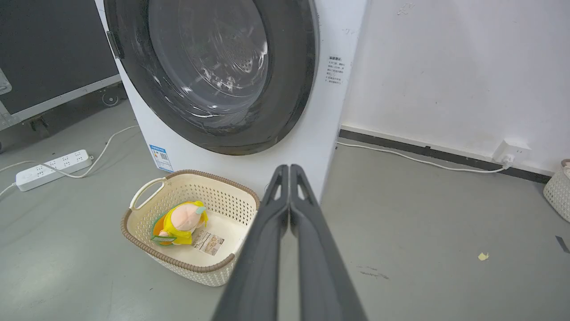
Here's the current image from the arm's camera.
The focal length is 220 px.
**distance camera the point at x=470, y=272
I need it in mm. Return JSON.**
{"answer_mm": 584}

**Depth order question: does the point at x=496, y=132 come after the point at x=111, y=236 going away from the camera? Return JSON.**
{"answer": true}

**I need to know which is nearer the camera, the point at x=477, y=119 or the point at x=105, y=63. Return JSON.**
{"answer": "point at x=477, y=119"}

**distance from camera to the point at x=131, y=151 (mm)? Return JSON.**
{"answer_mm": 942}

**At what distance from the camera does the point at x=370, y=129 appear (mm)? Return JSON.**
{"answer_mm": 1006}

